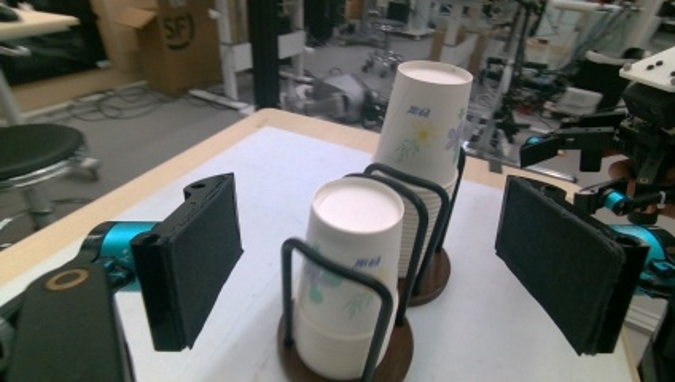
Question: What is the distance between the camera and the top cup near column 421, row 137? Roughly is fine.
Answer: ~24 centimeters

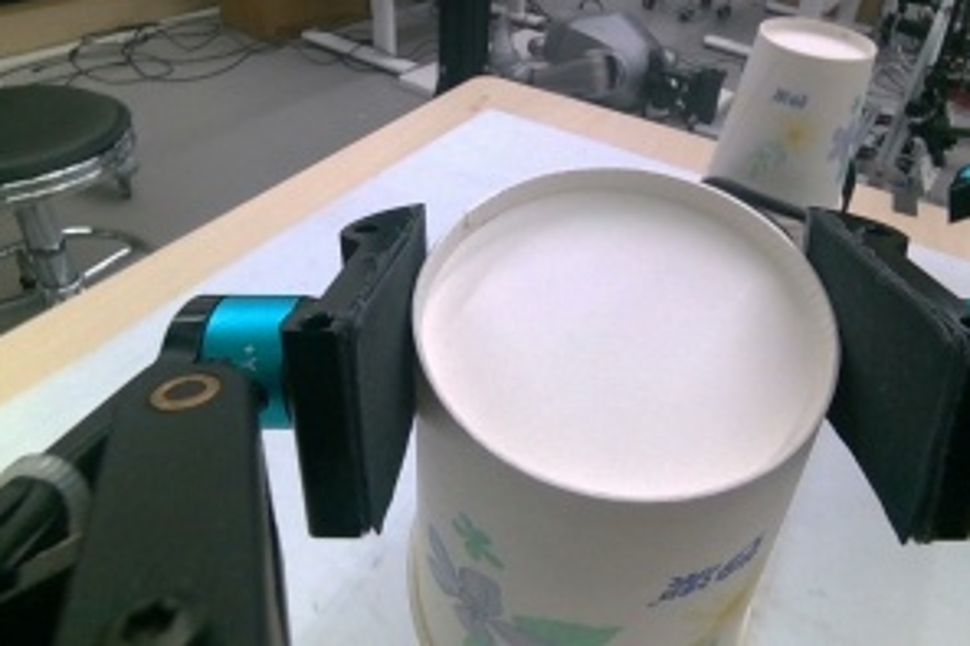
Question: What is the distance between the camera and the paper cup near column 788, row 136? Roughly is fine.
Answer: ~32 centimeters

